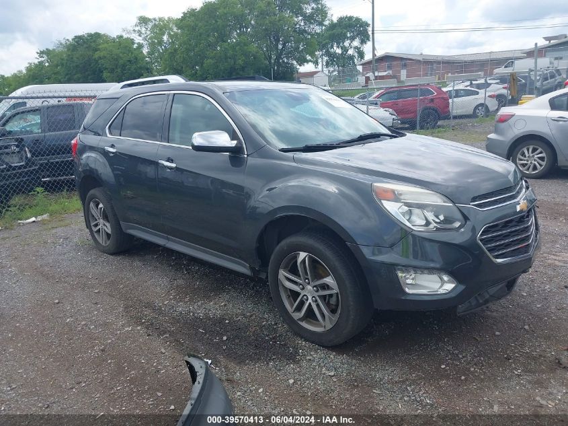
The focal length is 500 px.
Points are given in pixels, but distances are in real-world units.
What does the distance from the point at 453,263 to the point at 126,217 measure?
3463 mm

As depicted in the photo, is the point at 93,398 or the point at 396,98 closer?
the point at 93,398

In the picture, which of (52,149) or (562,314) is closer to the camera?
(562,314)

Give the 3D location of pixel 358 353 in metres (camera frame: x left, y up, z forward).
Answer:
(-0.51, -0.96, 3.44)

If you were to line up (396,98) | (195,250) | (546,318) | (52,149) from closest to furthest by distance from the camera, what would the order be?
(546,318) → (195,250) → (52,149) → (396,98)

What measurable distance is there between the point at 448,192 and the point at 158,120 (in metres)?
2.85

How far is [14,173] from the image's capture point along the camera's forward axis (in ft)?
28.6

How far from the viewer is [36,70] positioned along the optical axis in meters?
62.7

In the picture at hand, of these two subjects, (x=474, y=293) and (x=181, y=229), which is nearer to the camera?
(x=474, y=293)

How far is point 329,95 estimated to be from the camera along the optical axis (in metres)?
5.00

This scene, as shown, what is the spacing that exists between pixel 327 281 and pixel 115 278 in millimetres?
2709

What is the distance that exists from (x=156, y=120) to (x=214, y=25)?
156ft

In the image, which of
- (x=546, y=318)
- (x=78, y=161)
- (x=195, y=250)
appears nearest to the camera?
(x=546, y=318)

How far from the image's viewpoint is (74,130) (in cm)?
997

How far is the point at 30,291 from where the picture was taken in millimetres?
5012

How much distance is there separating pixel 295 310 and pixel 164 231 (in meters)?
1.72

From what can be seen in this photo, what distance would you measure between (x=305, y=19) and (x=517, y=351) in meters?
63.3

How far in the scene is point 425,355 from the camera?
133 inches

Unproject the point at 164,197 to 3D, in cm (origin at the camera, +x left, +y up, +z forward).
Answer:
(109, 14, 456)

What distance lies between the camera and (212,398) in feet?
7.61

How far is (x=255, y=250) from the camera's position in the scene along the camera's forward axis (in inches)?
151

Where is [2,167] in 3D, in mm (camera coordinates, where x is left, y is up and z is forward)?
(4763, 762, 8500)

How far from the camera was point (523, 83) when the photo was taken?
880 inches
